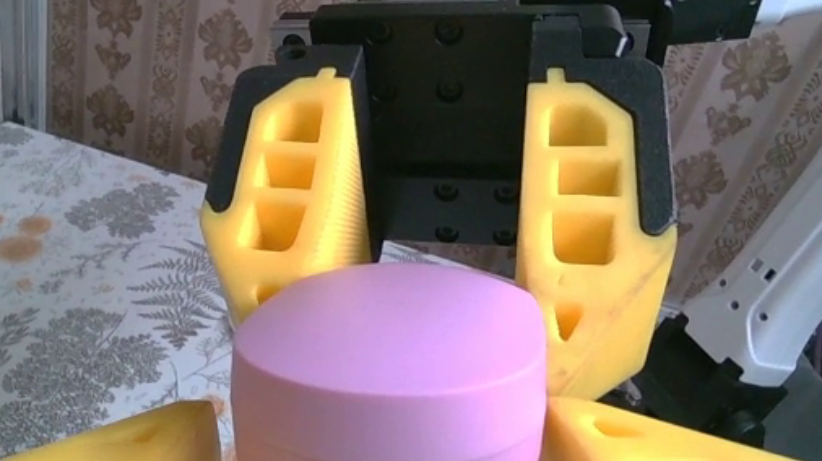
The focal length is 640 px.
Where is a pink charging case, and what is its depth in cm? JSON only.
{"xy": [387, 382], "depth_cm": 6.3}
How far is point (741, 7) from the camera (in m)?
0.230
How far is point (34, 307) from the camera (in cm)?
51.9
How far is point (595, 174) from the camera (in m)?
0.113
